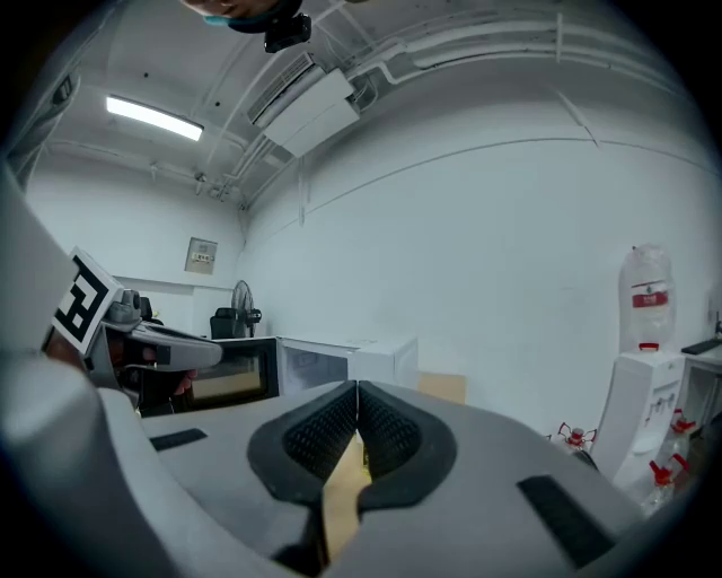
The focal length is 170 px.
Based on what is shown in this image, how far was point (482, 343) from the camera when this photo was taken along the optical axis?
743 mm

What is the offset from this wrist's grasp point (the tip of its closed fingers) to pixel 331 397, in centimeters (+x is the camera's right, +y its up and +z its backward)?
(-0.9, -0.4, 2.3)

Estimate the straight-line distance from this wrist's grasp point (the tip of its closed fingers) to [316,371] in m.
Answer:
0.679

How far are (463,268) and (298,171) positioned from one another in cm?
216.7

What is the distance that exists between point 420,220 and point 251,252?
2.545m

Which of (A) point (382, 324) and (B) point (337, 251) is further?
(B) point (337, 251)

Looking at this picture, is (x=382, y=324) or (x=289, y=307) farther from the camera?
(x=289, y=307)

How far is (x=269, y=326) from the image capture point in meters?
1.852

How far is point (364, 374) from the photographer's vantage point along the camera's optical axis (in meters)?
0.343

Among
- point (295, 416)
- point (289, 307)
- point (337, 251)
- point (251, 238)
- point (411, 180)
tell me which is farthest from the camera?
point (251, 238)

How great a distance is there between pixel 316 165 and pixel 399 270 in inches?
67.93

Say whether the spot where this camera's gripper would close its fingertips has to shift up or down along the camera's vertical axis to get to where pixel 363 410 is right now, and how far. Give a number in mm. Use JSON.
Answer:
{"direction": "down", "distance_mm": 19}

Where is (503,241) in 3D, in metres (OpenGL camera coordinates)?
(0.751, 0.278, -0.720)

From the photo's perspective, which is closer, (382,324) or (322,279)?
(382,324)

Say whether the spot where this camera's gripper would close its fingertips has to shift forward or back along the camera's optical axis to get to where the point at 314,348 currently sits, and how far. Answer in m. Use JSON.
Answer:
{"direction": "forward", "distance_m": 0.353}

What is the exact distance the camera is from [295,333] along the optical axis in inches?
61.31

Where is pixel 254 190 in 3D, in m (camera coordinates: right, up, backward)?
(-1.794, 1.757, -2.351)

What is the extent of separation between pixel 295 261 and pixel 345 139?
1.483 m

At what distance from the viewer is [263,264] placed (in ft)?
6.831

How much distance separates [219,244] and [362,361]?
3215 millimetres

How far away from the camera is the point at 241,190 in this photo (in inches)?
89.53

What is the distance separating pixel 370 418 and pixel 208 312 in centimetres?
318.9

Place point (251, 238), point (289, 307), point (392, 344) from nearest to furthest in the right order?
point (392, 344) → point (289, 307) → point (251, 238)

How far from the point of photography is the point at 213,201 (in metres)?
2.178

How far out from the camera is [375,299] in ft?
3.652

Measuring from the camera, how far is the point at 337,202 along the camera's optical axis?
1420mm

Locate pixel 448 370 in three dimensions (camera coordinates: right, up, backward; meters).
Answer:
(0.475, -0.415, -0.818)
